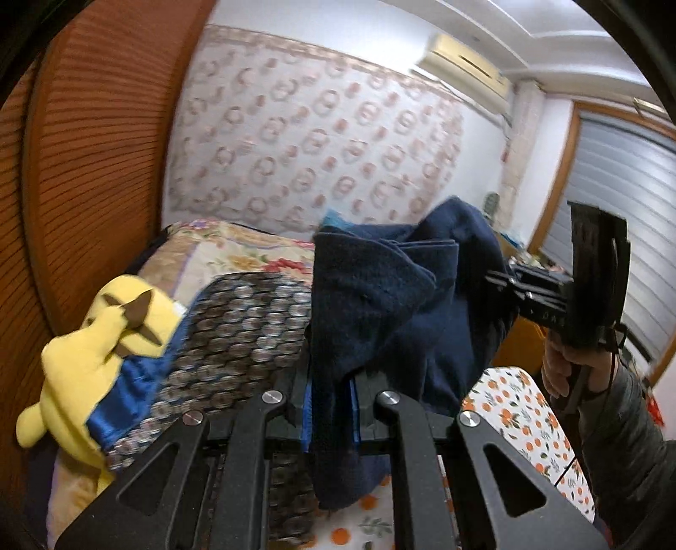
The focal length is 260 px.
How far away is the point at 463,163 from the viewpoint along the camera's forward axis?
1785 millimetres

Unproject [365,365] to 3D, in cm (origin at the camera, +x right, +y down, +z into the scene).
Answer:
(1.3, 3.1, 9.8)

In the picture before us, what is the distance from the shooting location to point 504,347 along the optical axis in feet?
4.196

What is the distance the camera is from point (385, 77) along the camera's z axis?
139.7 centimetres

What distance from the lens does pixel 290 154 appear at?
63.96 inches

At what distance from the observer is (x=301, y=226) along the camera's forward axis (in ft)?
6.259

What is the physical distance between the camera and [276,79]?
4.333 feet

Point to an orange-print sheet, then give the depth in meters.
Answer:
(519, 418), 0.342 meters

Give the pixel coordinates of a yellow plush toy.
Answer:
[93, 351]

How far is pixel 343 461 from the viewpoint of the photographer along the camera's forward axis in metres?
0.096

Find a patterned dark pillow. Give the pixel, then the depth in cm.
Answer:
[237,330], 22.8 cm

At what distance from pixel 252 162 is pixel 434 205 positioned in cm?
142.2

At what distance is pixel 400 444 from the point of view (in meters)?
0.059

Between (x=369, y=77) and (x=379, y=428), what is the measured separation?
6.585 feet

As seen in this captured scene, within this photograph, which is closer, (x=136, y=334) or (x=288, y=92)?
(x=136, y=334)

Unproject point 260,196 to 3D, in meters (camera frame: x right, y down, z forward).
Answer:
(-0.510, -0.623, 1.737)

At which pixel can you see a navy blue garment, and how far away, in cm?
(392,305), 9.7 cm

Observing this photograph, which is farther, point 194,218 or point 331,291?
point 194,218

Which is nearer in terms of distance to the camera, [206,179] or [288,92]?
[288,92]

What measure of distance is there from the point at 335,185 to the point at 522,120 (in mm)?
1660

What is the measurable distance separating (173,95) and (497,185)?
2.402 metres

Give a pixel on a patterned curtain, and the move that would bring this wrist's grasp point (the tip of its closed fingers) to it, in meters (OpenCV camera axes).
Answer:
[317, 140], offset (-0.103, -1.028, 1.475)
